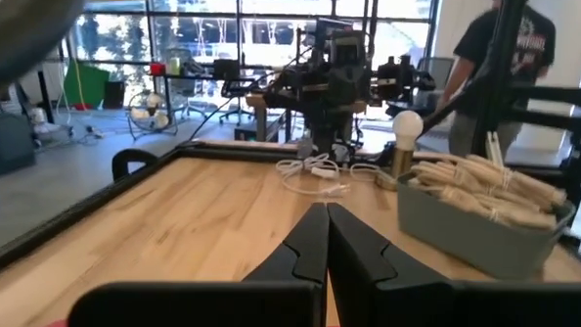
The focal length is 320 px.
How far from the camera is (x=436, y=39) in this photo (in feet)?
13.298

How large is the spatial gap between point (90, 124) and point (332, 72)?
483.8 cm

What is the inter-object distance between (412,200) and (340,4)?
14.342ft

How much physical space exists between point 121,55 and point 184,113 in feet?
3.869

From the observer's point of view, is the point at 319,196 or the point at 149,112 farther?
the point at 149,112

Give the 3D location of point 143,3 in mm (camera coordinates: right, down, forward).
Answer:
(-2036, -2215, 4411)

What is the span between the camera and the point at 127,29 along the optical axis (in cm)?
454.6

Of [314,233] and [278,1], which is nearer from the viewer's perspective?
[314,233]

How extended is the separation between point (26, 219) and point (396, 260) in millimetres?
2848

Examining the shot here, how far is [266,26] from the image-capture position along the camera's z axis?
14.333 ft

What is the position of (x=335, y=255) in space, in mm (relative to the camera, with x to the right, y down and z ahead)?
(12, 25, 87)

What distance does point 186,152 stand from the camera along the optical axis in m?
0.818

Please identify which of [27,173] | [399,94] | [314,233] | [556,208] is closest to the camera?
[314,233]

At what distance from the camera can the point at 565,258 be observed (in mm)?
423

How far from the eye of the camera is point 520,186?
1.293 feet

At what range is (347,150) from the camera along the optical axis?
0.755 m

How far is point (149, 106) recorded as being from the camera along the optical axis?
439.2 centimetres
